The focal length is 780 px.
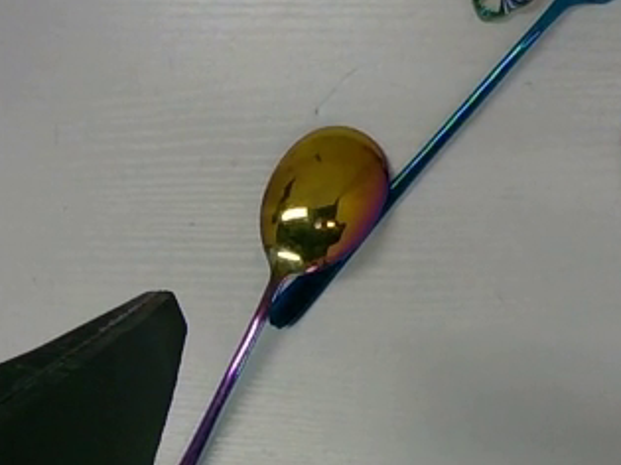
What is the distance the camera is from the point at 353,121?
10.76 inches

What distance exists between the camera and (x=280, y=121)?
28.0 cm

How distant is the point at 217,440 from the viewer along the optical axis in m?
0.302

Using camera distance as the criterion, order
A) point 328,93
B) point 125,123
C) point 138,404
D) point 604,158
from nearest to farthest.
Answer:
point 138,404 → point 604,158 → point 328,93 → point 125,123

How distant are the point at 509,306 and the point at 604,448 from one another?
6.0cm

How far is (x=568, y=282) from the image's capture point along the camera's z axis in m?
0.260

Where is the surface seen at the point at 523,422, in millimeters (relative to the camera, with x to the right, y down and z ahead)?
(75, 67, 271)

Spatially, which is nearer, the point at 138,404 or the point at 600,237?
the point at 138,404

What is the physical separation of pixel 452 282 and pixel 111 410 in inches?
6.66

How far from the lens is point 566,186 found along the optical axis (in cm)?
25.7

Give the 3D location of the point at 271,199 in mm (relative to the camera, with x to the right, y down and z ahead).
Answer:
(-13, -11, 270)

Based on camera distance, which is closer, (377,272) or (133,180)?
(377,272)

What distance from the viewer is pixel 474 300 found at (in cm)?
27.0

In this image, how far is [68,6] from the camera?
29.6 cm

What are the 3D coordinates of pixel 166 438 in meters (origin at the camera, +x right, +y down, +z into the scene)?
(-0.054, 0.078, 0.307)

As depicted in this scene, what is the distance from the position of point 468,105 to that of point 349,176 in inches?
1.85

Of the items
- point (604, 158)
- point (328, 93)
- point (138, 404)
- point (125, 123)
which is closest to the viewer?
point (138, 404)

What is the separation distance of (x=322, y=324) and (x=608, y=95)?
0.129 m

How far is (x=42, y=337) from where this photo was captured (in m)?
0.316

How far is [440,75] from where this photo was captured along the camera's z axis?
263 mm

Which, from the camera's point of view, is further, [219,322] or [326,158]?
[219,322]

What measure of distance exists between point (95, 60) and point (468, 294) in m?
0.161

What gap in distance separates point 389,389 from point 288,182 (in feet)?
0.273
